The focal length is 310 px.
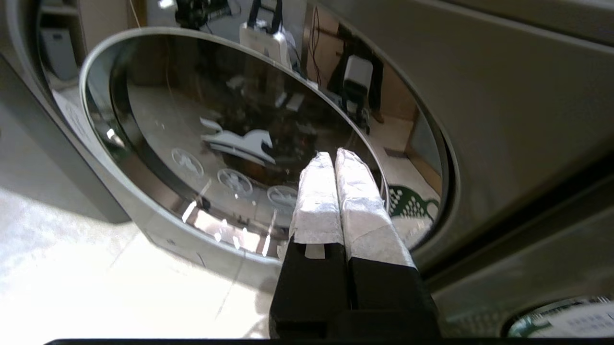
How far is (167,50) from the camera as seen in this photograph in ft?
0.935

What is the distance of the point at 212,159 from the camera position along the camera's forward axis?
1.388 ft

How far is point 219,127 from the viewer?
1.187ft

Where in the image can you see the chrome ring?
(422, 144)

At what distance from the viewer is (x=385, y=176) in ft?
1.041

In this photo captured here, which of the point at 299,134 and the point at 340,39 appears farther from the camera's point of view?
the point at 299,134

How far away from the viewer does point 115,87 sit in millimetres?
357

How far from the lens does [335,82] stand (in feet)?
0.802

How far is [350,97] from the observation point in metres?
0.251

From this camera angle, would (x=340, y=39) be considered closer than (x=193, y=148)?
Yes

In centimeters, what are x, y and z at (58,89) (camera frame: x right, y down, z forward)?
(-32.0, -10.7, 39.6)

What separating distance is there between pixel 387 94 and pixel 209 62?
0.527 feet

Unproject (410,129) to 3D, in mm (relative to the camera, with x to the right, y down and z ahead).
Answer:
(86, -36, 257)

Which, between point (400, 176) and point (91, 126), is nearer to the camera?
point (400, 176)

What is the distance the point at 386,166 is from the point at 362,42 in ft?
0.432

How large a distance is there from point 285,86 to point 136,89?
0.634 ft

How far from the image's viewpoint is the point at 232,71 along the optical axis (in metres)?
0.279

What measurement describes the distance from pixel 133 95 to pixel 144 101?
0.013 meters
